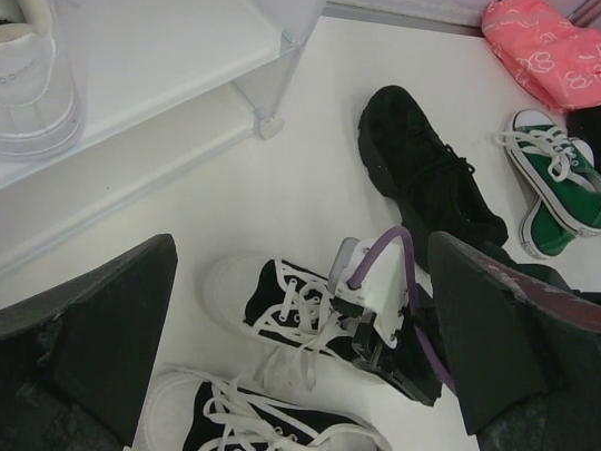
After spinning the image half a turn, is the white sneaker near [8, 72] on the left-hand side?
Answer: no
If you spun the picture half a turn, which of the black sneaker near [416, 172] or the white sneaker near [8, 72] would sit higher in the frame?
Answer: the black sneaker
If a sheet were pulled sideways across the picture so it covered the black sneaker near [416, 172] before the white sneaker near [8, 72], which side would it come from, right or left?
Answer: right
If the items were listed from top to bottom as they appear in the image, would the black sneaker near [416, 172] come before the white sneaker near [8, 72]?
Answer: no
